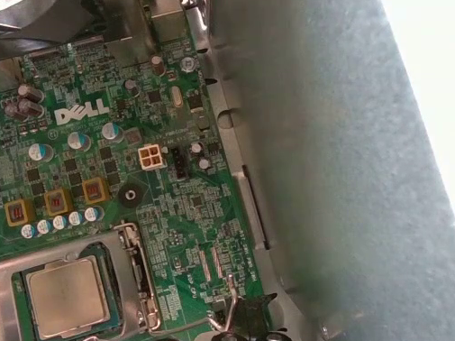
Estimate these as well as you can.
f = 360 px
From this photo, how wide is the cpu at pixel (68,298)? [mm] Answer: 33 millimetres.
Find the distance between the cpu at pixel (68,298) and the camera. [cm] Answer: 16.1 centimetres.
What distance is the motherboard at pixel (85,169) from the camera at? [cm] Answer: 17.3 centimetres.
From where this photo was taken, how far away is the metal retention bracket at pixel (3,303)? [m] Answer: 0.156 metres.
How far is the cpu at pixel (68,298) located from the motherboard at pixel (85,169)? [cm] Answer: 6.0 centimetres.
